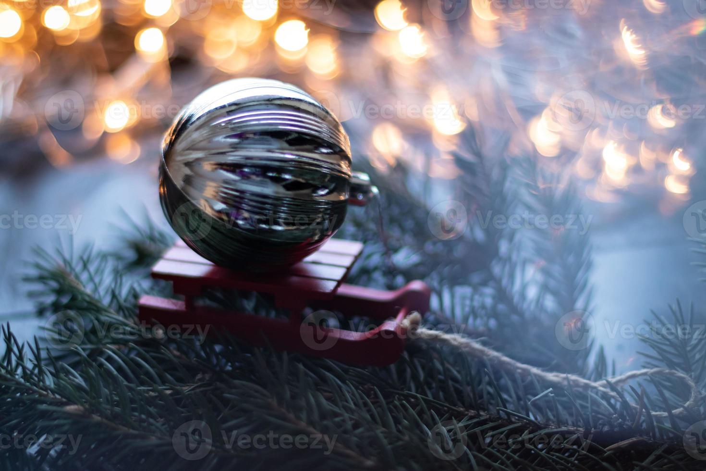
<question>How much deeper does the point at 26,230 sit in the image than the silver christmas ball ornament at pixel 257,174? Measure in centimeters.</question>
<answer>13.5cm</answer>
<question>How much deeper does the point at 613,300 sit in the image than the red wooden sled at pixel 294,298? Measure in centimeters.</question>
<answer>6.7cm</answer>
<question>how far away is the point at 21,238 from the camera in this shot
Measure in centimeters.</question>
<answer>38.5cm</answer>
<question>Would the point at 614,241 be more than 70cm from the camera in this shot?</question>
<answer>nope</answer>
